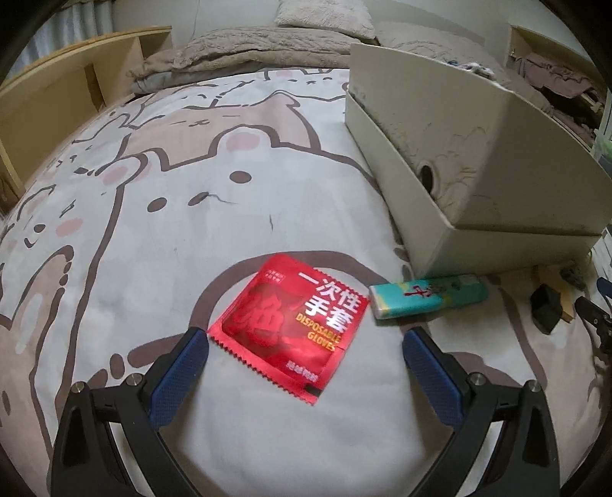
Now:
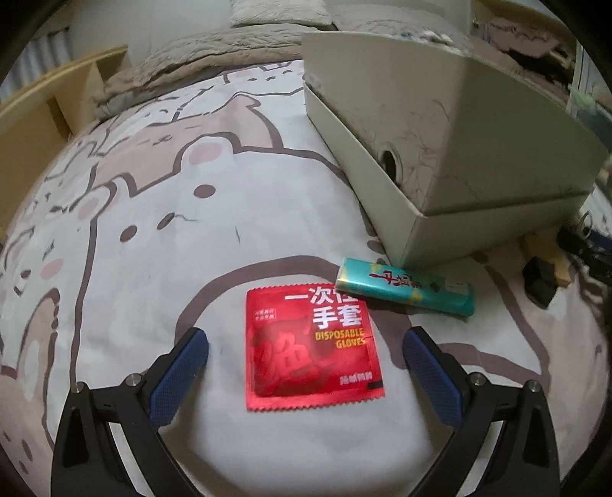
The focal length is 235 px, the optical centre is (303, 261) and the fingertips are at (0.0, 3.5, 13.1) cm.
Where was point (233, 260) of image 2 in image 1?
[262, 245]
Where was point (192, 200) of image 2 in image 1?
[227, 183]
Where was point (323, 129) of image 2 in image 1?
[361, 137]
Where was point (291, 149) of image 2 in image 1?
[327, 152]
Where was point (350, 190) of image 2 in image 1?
[381, 198]
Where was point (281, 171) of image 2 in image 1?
[316, 170]
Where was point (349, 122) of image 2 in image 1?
[391, 135]
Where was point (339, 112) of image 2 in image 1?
[381, 124]
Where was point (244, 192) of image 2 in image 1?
[280, 185]
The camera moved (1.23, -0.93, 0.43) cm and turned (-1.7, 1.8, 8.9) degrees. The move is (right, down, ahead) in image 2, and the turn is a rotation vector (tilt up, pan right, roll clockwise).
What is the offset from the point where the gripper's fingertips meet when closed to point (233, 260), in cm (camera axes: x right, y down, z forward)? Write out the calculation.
In image 1: (262, 245)
Lens distortion: too large to triangulate
Depth by eye ≈ 14.0 cm
Right of the camera = (x - centre x) * depth / focal length = (233 - 303) * 14.0 / 235 = -4.2 cm
Down from the camera = (y - centre y) * depth / focal length = (260 - 261) * 14.0 / 235 = -0.1 cm
From the fingertips = (right, down, depth) - fingertips = (-4.2, -0.1, 14.0) - (0.0, 3.5, 13.1) = (-4.2, -3.6, 0.9) cm
If I closed now, would that point be between the fingertips? no
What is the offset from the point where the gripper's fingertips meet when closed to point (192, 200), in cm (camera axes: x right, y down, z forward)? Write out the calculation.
In image 1: (227, 183)
Lens distortion: too large to triangulate
Depth by eye ≈ 18.0 cm
Right of the camera ≈ -9.5 cm
Down from the camera ≈ -5.3 cm
From the fingertips = (right, down, depth) - fingertips = (-9.5, -5.3, 18.0) - (0.0, 3.5, 13.1) = (-9.5, -8.8, 4.9) cm
If I closed now, would that point be between the fingertips? no
